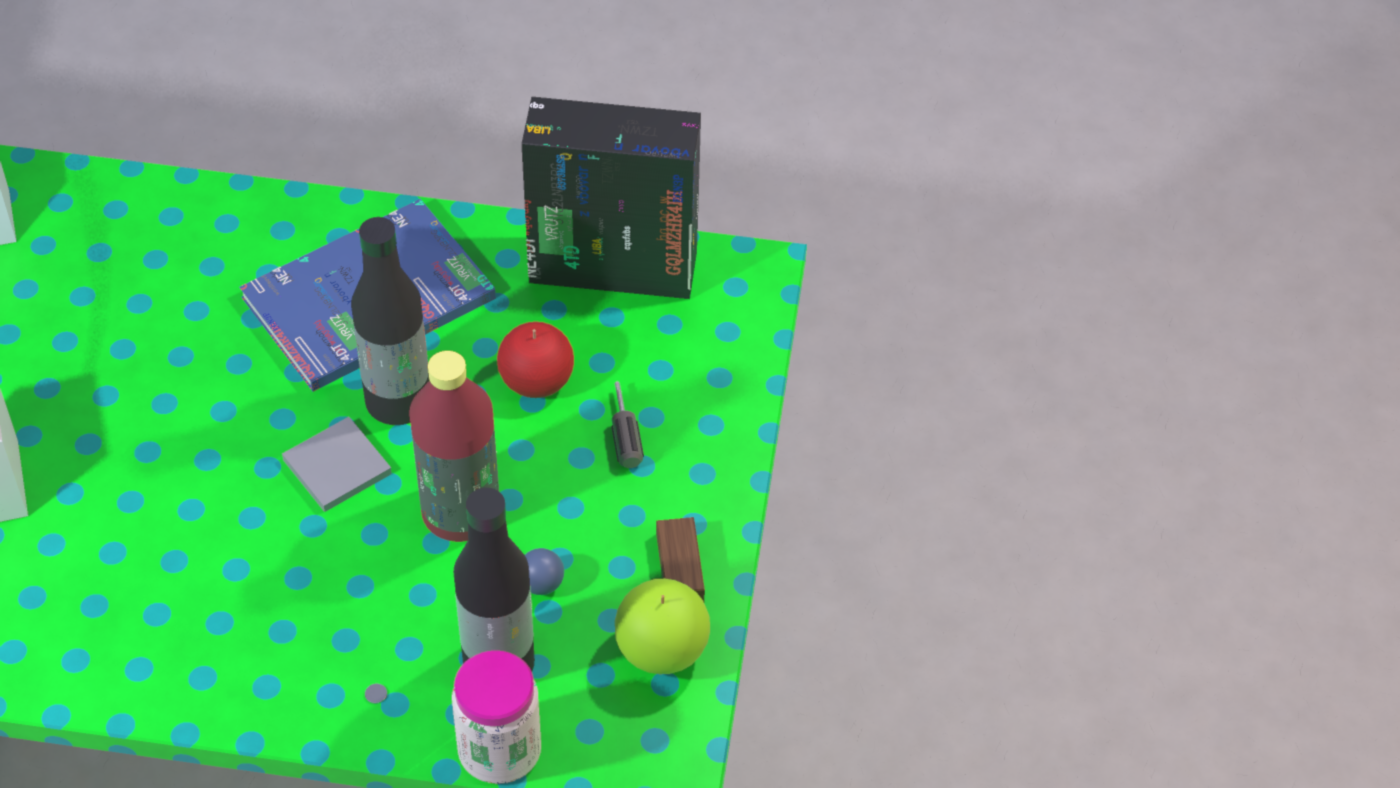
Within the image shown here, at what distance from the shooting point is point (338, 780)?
204.0cm

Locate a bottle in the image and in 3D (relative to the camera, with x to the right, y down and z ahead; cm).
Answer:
(388, 327), at (-26.5, -5.6, 212.0)

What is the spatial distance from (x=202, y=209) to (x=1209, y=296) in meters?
1.45

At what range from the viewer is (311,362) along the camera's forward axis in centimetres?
225.2

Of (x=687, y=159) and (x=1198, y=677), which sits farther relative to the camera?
(x=1198, y=677)

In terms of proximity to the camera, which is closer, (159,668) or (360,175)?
(159,668)

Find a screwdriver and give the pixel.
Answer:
(626,435)

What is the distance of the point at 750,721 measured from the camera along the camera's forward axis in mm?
2875

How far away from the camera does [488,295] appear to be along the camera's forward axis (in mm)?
2311

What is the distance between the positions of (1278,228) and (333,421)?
1.59 meters

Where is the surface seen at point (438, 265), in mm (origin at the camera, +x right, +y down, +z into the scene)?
(-243, -120, 2324)

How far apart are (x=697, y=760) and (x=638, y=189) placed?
1.687 feet

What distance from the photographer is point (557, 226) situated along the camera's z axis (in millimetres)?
2263

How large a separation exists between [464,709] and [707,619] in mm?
230

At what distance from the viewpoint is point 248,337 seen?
2288 millimetres

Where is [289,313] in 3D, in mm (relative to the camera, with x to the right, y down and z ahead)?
(-376, -74, 2286)

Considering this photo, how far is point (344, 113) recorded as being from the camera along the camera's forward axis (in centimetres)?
344.1

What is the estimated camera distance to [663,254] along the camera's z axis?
2278 millimetres

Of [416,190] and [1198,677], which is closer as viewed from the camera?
[1198,677]
